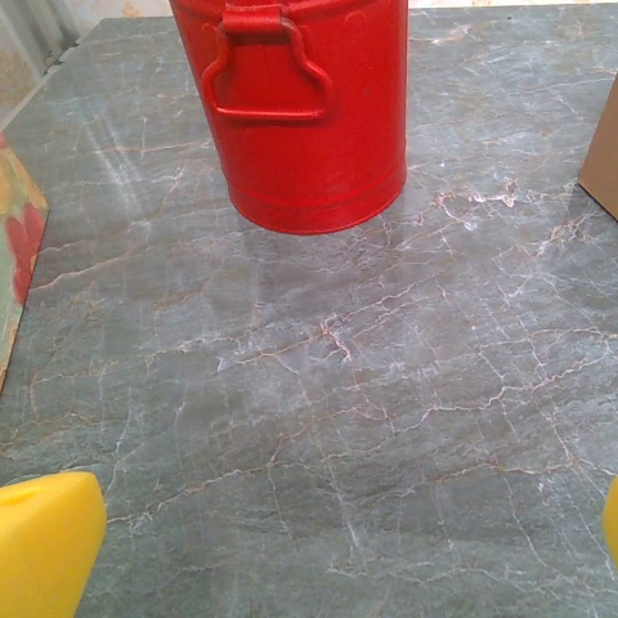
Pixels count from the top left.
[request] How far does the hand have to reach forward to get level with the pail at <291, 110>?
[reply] Still 5.0in.
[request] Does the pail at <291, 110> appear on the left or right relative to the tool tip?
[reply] The answer is left.
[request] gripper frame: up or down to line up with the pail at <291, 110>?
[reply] Go up.
